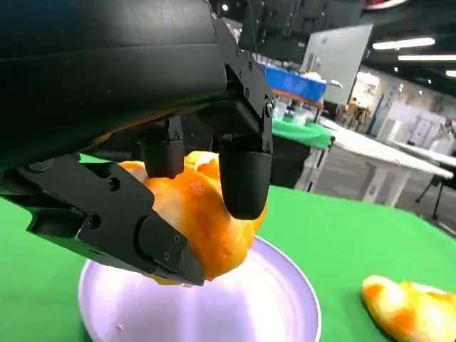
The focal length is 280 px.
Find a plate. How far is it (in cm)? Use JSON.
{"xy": [263, 302], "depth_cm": 25.6}
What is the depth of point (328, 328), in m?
0.250
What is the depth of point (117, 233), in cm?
8.8
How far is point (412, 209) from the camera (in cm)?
294.1
